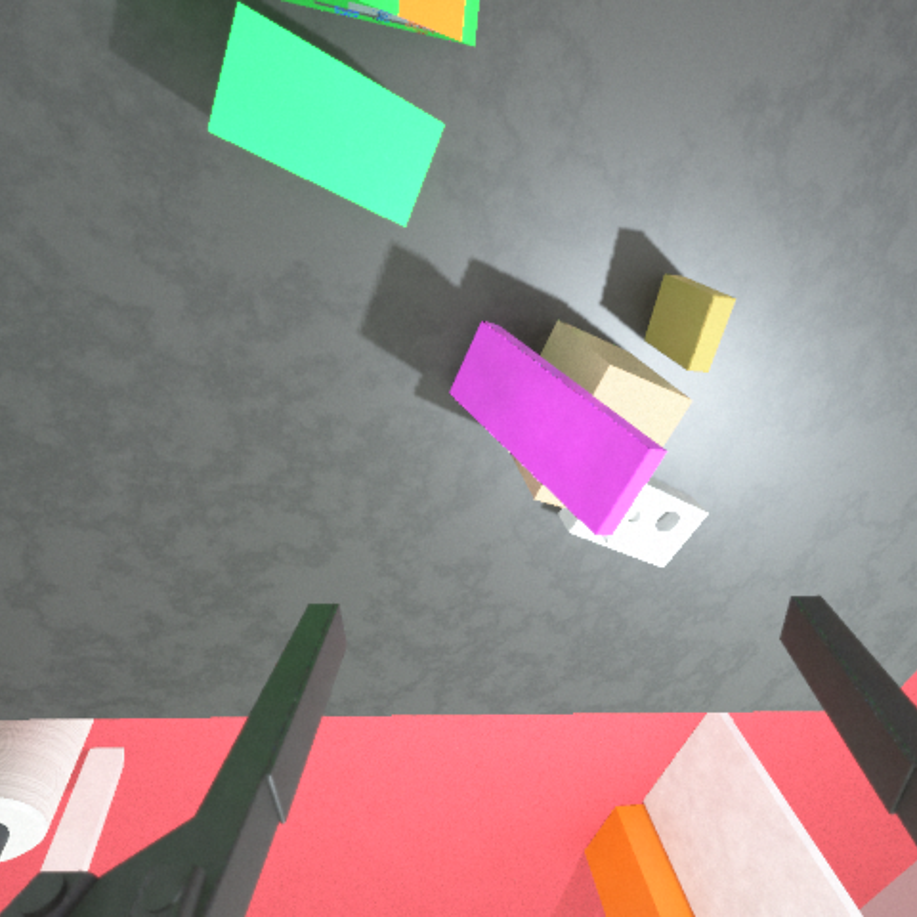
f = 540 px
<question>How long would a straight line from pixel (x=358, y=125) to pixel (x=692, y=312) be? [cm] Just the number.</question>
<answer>19.9</answer>
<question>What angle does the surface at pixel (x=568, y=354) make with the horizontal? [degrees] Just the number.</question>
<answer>90</answer>
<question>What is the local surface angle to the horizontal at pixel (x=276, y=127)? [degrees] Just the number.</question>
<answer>0</answer>
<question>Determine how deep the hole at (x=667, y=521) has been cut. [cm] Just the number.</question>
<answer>1.5</answer>
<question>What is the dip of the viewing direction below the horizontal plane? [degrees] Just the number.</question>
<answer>58</answer>
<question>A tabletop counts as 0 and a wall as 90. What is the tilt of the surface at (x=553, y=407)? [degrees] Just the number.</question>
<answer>67</answer>
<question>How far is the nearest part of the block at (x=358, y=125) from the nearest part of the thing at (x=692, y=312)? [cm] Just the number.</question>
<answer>16.3</answer>
